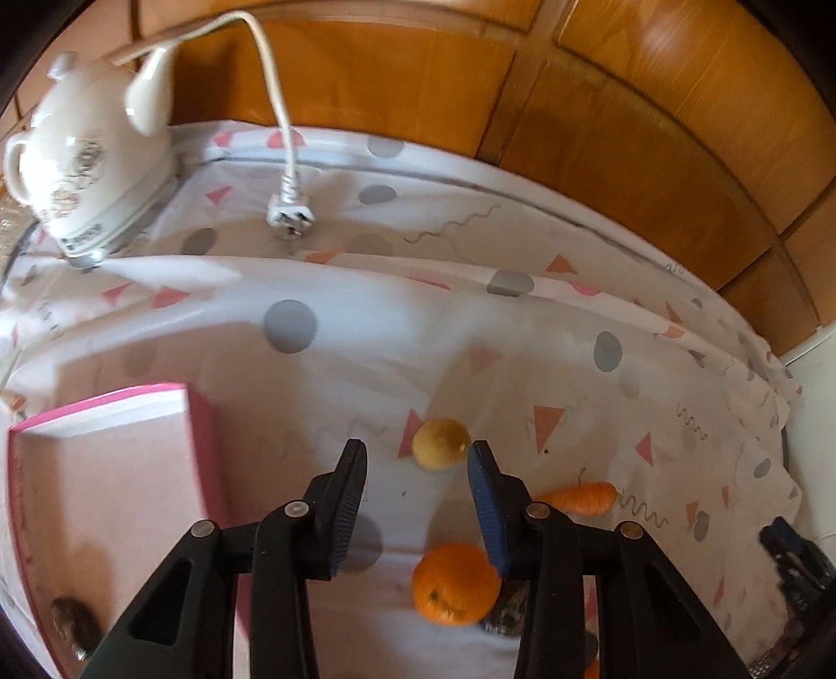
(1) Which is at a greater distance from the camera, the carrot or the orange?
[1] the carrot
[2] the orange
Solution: 1
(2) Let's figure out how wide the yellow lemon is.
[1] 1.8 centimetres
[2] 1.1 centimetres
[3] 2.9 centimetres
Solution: 3
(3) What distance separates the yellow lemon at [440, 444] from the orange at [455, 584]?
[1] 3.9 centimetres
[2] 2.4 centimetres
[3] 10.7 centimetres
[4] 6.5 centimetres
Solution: 4
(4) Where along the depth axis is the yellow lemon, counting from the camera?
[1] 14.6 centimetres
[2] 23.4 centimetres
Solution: 1
